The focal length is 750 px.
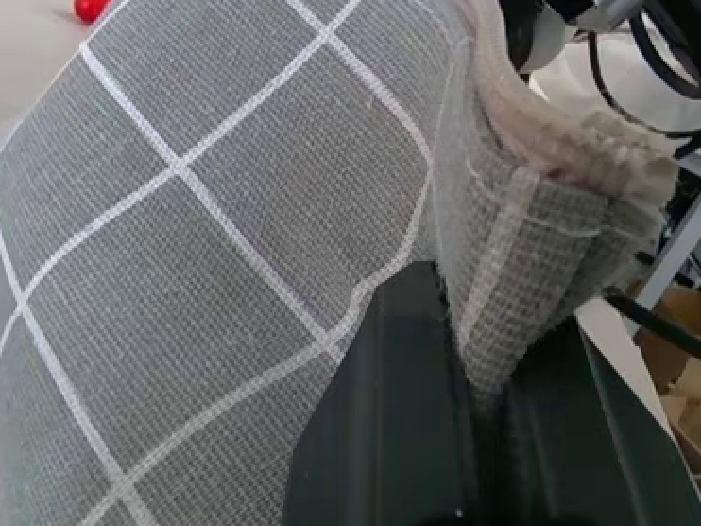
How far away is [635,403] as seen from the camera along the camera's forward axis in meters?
0.062

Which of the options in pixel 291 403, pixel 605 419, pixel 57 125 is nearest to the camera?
pixel 605 419

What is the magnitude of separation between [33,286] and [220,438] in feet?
0.205

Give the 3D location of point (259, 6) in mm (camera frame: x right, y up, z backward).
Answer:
(-17, 50, -143)

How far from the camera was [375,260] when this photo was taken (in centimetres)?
11.0

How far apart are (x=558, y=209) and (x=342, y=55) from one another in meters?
0.076

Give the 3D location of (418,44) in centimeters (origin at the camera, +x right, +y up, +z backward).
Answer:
(1.1, 3.6, -11.9)

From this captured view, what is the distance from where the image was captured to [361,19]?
126 mm

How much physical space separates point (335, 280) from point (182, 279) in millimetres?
29

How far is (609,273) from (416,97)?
0.058 m

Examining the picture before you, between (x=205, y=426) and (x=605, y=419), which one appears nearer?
(x=605, y=419)

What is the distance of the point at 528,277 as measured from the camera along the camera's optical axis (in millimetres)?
63

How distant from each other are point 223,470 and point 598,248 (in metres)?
0.065

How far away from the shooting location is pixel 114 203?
0.143 m

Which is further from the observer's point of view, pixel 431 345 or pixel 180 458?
pixel 180 458

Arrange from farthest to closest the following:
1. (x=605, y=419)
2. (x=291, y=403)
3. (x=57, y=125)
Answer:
(x=57, y=125) → (x=291, y=403) → (x=605, y=419)

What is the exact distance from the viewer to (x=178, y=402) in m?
0.115

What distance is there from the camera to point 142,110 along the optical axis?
0.149m

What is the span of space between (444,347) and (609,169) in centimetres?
2.1

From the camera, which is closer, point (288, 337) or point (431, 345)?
point (431, 345)

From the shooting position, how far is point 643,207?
0.061 meters

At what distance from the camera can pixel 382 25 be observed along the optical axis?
123 millimetres

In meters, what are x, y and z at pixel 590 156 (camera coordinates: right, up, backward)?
(0.019, 0.009, -0.059)
